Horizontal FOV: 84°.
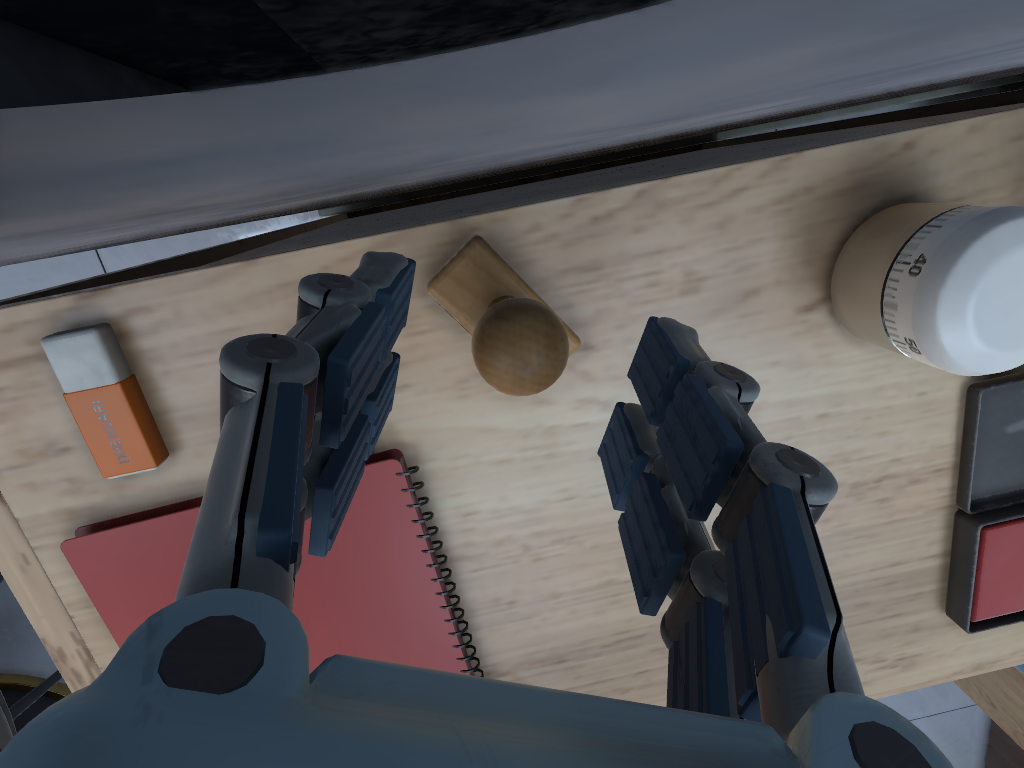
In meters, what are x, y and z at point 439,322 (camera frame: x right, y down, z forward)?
(-0.031, -0.026, 0.242)

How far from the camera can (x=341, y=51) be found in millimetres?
611

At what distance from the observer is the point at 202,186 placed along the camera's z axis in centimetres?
4.8

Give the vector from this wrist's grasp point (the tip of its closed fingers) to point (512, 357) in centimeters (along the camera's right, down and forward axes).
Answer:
(0.0, -1.1, 2.2)

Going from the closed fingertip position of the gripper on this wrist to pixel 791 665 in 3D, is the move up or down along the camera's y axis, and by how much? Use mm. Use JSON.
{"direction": "down", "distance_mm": 31}

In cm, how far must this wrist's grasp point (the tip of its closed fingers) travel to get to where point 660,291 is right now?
12.6

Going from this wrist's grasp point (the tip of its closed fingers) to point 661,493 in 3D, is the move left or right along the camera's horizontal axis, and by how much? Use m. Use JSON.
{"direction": "right", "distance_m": 0.034}

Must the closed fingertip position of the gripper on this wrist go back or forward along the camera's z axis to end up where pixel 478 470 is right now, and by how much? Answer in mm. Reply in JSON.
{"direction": "forward", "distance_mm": 118}

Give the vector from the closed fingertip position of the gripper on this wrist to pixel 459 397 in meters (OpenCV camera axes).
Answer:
(-0.024, 0.003, 0.105)

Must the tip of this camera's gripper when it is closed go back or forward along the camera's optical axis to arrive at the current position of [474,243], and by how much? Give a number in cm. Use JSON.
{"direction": "forward", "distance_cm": 6.8}

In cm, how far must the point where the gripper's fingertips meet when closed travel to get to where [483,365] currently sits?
3.1

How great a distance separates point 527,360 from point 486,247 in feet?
0.221

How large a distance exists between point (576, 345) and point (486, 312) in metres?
0.064

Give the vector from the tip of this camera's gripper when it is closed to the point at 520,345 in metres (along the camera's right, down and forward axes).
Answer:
(0.002, -0.014, 0.022)

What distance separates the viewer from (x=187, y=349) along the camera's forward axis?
9.24 inches

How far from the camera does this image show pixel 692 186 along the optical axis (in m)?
0.235

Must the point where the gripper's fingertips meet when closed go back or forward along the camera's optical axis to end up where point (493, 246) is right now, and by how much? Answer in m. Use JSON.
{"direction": "forward", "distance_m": 0.086}

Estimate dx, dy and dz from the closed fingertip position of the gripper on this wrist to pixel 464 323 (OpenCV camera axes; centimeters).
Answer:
(-1.9, -2.7, 7.8)

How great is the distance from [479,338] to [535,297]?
2.27 inches

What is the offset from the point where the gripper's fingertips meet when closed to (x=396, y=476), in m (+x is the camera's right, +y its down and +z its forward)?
(-0.051, 0.038, 0.101)
